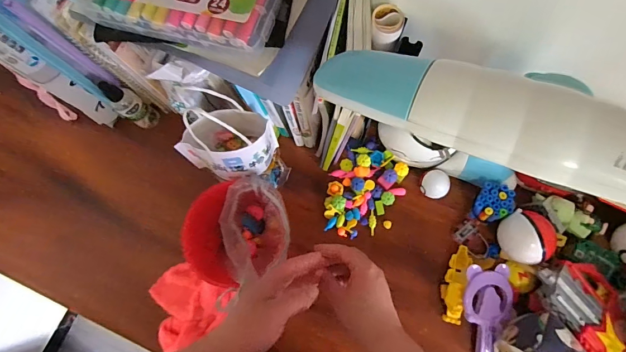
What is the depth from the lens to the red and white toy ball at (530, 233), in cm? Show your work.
Edges: (496, 237), (557, 237)
Actual size parallel to the image plane: about 9.1 cm
Apparent size = 557 - 496 = 61 px
Focal length: about 360 px
Depth = focal length * actual size / apparent size = 360 * 9.1 / 61 = 53.7 cm
